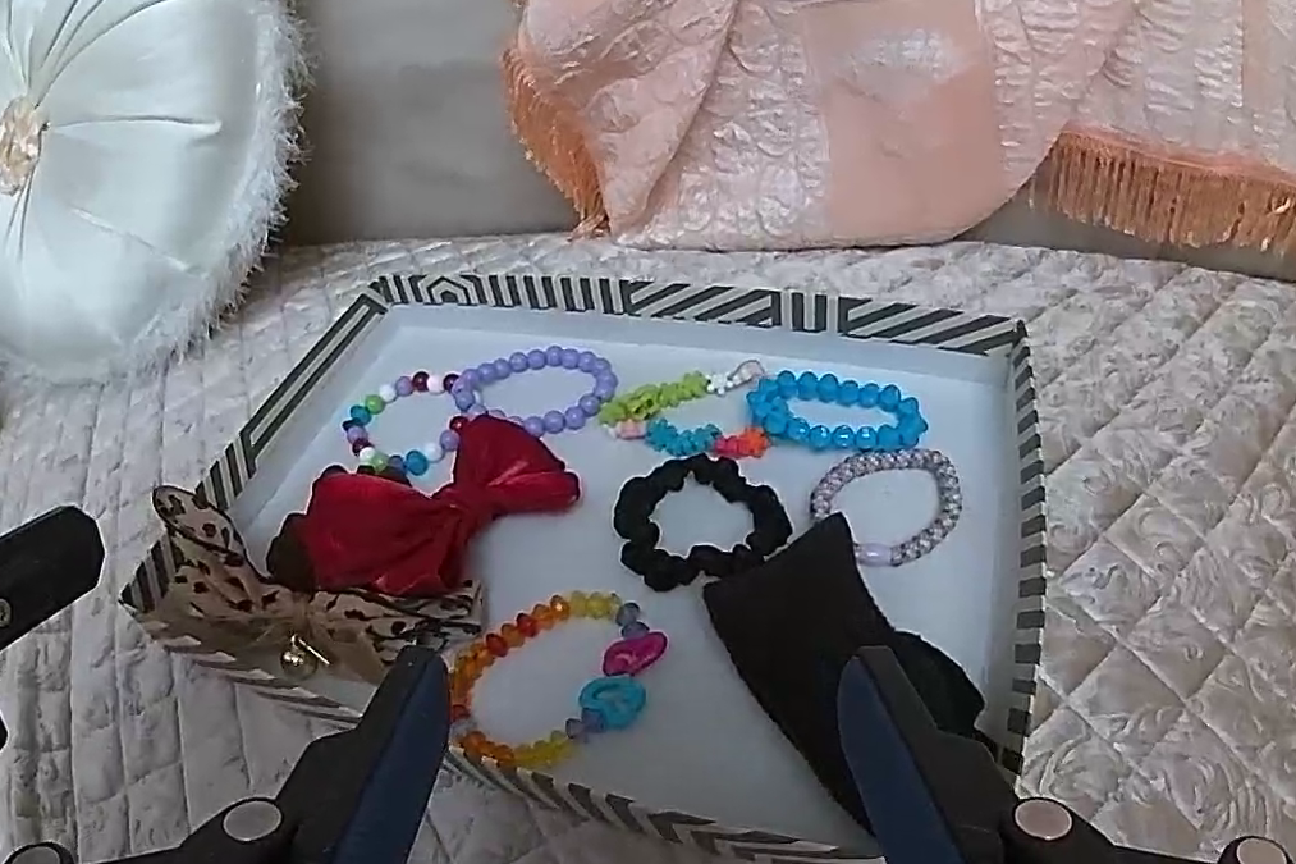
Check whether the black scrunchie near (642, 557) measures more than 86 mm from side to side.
No
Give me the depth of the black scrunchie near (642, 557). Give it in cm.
28.3 cm
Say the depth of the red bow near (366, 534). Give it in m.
0.285 m
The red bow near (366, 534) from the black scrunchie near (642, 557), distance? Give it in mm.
104 mm
